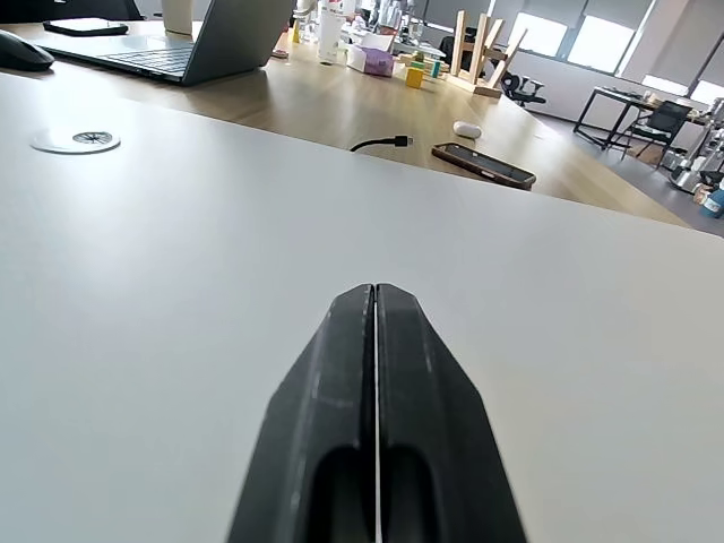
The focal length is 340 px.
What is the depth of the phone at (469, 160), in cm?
52.1
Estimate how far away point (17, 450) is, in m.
0.11
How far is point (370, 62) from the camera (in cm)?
116.8
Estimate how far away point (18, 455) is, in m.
0.11
